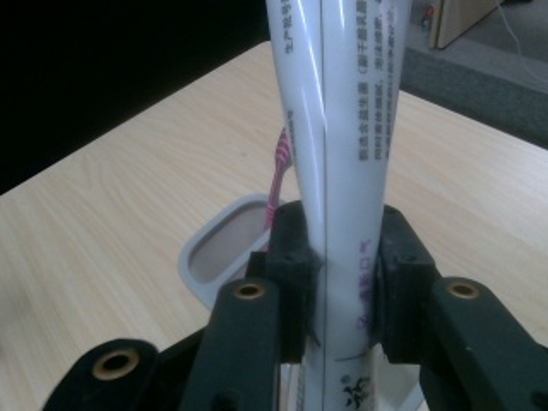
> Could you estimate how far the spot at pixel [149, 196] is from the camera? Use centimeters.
~42.2 centimeters
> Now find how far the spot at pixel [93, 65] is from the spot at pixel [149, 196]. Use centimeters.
~26.2 centimeters
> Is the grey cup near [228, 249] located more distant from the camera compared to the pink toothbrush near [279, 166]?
yes
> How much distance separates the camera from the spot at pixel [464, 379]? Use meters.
~0.055 meters
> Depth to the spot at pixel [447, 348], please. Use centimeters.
~6.2 centimeters
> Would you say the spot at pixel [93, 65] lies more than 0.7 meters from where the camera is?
no
